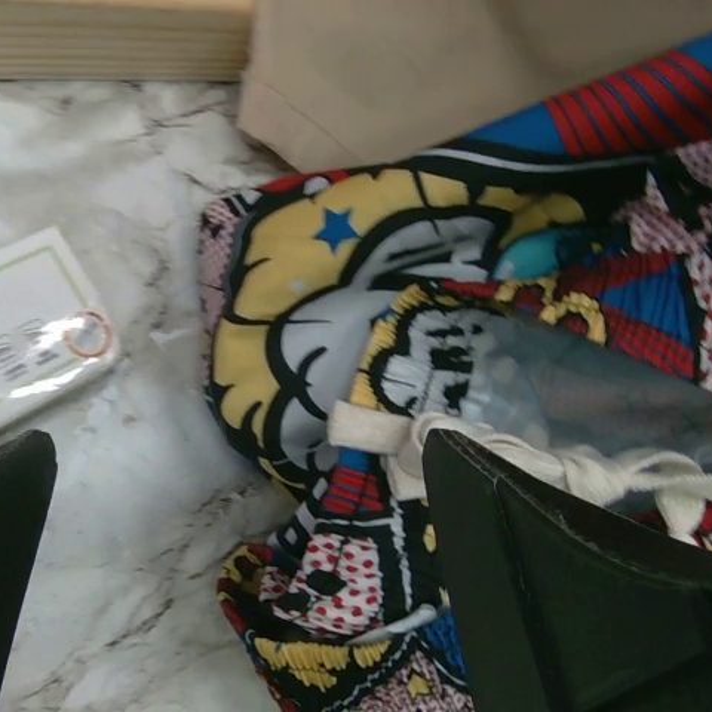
> Which side of the photo is the white drawstring on, left or right?
right
> Should a stitched panorama frame go on the left or right edge to reveal more space on the white drawstring's side of the gripper?
right
